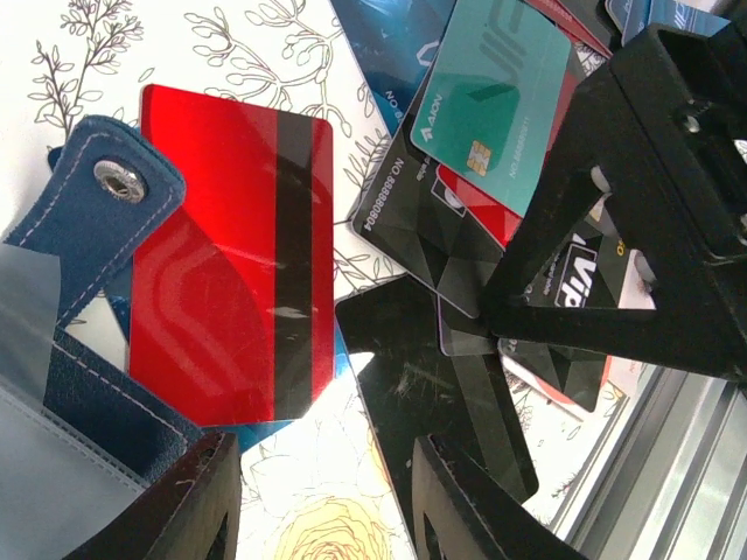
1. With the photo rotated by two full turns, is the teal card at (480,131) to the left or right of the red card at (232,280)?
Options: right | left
right
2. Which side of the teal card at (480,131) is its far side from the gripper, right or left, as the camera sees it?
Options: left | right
right
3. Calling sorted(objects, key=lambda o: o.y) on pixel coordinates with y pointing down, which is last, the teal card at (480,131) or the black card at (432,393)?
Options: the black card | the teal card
the black card
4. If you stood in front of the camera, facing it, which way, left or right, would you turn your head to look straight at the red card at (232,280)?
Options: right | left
right
